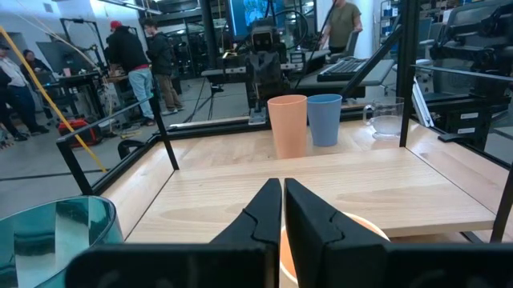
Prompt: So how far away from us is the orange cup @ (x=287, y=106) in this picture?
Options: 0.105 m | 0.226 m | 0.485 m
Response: 0.485 m

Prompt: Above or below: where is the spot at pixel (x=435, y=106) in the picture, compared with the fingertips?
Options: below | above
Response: above

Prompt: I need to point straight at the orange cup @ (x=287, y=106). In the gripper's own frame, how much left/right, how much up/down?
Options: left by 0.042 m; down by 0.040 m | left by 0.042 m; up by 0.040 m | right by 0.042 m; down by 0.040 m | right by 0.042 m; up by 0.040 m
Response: right by 0.042 m; down by 0.040 m

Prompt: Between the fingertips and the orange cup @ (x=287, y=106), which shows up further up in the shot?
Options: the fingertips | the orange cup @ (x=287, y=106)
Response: the orange cup @ (x=287, y=106)

